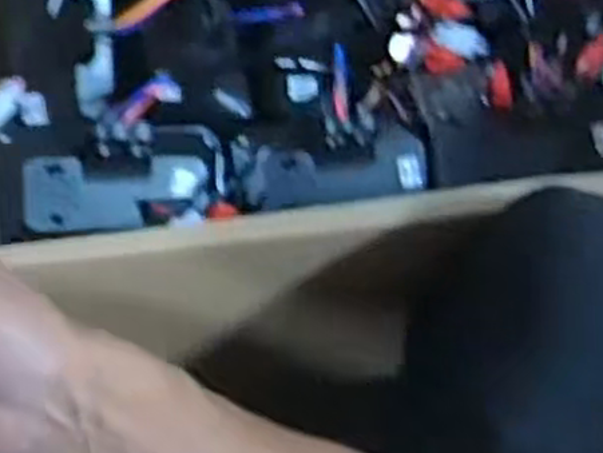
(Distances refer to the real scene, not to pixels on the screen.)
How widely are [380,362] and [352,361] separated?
17 mm

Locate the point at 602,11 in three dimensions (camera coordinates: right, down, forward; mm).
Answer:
(223, -159, 696)

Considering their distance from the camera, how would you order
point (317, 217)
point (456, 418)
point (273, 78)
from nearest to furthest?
1. point (456, 418)
2. point (317, 217)
3. point (273, 78)

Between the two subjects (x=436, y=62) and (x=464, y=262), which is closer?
(x=464, y=262)

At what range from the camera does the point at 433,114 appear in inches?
26.72

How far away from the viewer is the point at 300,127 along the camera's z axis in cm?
66.0

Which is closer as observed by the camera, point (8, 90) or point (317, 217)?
point (317, 217)

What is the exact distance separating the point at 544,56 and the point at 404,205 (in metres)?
0.229

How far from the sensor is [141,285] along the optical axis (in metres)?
0.539

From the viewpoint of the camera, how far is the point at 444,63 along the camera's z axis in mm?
676

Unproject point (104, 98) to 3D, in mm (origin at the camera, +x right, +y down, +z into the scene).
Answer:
(-139, -91, 659)

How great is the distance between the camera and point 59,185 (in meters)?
0.595

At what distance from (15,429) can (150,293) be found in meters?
0.184

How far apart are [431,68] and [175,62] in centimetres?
18.4

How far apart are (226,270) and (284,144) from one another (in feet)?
0.477

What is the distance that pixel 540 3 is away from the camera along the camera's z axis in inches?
28.07

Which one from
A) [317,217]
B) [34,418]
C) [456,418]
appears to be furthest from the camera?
[317,217]

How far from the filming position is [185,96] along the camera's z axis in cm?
66.7

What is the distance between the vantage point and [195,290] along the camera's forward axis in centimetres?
54.3

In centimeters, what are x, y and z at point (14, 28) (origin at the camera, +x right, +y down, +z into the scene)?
(-19.8, -13.6, 64.1)

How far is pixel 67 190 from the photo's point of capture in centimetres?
59.6

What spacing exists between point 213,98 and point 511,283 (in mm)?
278

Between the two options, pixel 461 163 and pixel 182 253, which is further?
pixel 461 163
